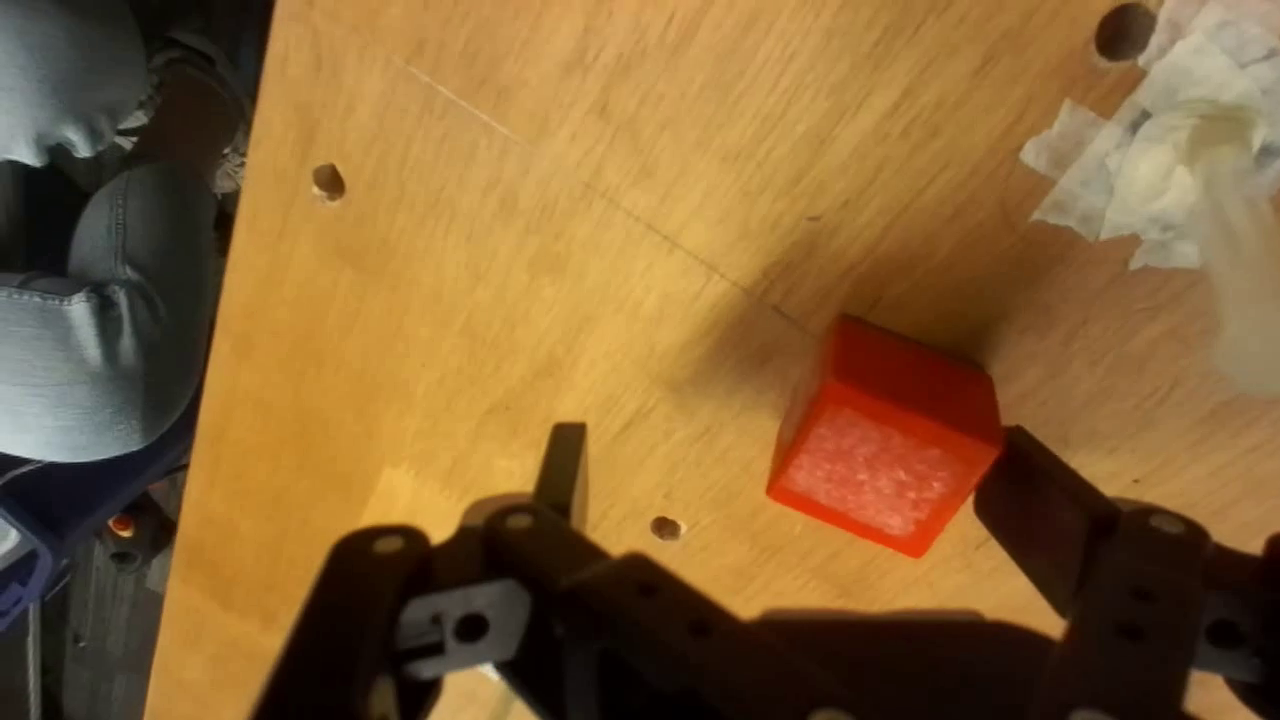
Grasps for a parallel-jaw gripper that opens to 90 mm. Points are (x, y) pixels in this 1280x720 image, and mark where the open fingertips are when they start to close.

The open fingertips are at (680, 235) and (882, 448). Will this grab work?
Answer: No

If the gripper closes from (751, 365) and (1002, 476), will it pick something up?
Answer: Yes

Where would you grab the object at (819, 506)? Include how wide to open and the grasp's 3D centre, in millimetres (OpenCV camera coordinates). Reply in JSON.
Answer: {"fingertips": [[758, 367], [1001, 464]], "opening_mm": 59, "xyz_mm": [54, 12, 171]}

